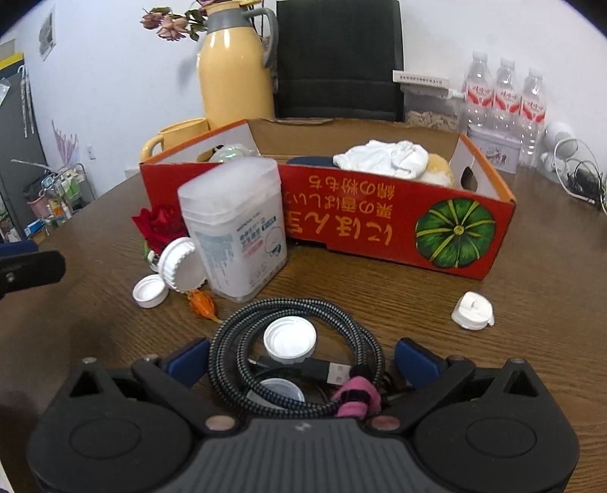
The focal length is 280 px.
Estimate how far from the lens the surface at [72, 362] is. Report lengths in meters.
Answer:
0.16 m
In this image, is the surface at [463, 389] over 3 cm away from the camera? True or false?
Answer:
true
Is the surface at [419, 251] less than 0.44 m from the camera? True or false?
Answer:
true
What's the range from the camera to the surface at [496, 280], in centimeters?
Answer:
20 cm
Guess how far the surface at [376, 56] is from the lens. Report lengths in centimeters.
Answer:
39 cm
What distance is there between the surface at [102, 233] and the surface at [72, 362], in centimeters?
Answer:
21 cm
